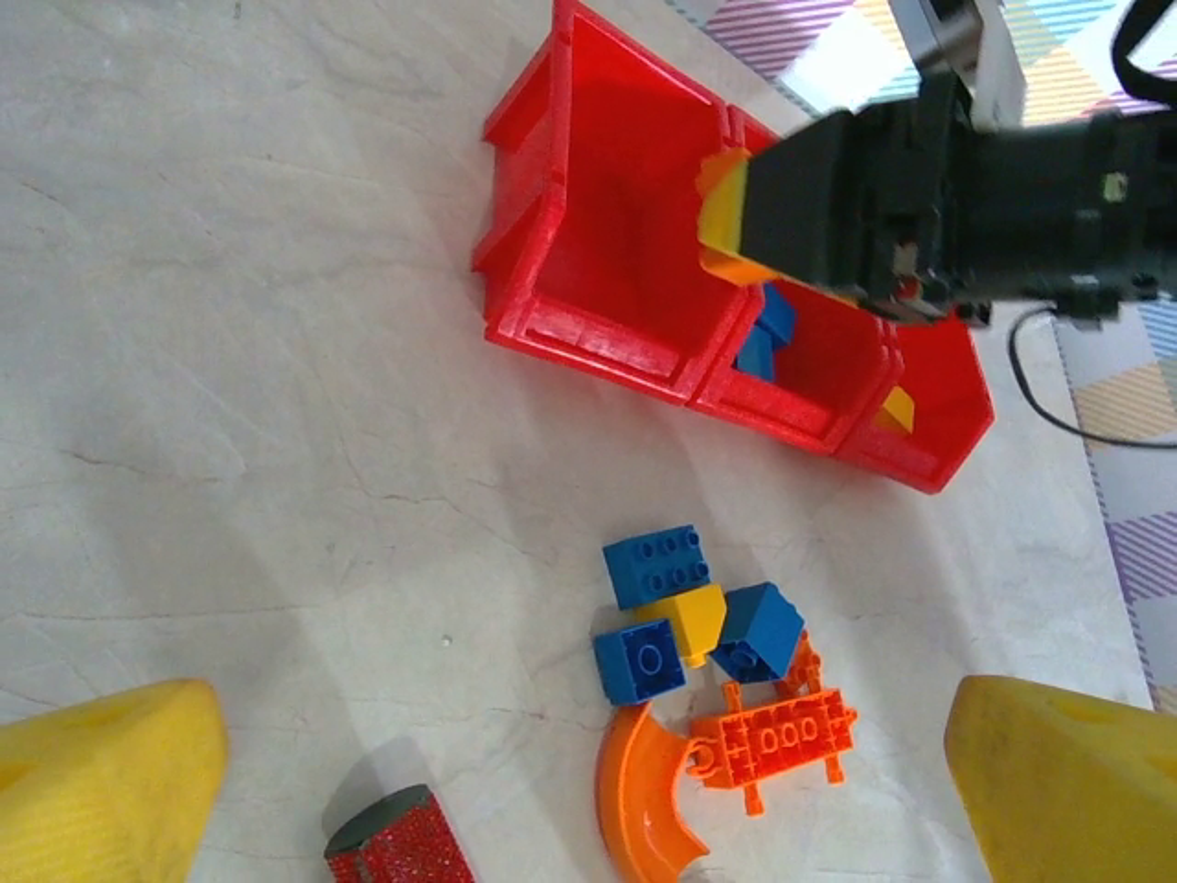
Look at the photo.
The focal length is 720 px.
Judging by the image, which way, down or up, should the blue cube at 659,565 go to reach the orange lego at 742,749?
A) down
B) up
A
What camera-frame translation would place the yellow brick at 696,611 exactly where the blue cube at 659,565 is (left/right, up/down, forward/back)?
0.016 metres to the left, 0.020 metres up, 0.012 metres forward
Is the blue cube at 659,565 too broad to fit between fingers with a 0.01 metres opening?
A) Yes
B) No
A
